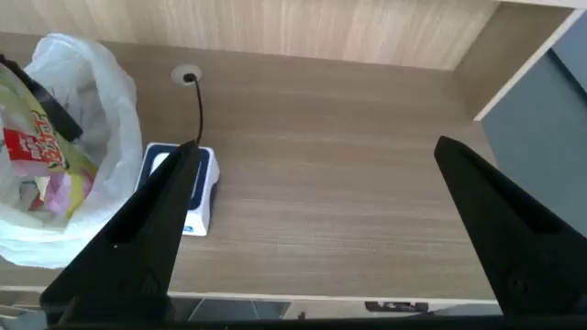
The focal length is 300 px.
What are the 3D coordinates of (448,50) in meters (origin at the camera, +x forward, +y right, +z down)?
(0.610, 0.319, -0.237)

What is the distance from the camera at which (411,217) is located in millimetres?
480

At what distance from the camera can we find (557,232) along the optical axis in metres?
0.075

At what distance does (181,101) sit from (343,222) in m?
0.364

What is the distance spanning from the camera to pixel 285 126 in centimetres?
54.5

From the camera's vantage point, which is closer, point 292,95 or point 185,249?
point 185,249

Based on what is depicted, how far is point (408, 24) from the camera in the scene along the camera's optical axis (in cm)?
56.2

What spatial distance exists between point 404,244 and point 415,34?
1.326 feet

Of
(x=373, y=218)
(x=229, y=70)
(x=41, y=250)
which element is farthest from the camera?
(x=229, y=70)

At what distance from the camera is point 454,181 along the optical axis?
0.109m

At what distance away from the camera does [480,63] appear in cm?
59.2

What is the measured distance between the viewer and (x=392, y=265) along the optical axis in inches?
17.26

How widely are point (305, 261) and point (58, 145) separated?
13.12 inches

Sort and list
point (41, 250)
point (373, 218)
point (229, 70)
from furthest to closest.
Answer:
point (229, 70) > point (373, 218) > point (41, 250)

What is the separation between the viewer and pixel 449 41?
23.24 inches

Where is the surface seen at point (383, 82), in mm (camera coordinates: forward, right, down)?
(630, 193, -177)

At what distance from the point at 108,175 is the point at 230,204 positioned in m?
0.169

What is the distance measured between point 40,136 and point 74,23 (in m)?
0.403

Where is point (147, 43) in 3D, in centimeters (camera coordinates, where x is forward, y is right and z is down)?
(61.0, -30.0, -25.3)

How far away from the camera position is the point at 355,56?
63.1cm

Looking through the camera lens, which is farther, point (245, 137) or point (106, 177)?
point (245, 137)

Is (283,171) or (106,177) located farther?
(283,171)

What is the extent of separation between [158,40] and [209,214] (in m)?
0.396
